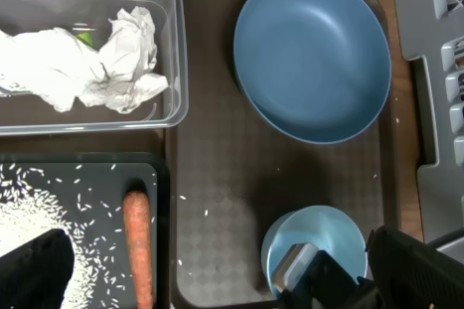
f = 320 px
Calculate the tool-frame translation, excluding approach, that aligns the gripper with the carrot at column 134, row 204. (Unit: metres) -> It's 0.082 m left and 0.135 m down.
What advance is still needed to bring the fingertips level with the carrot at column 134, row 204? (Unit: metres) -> 0.185 m ahead.
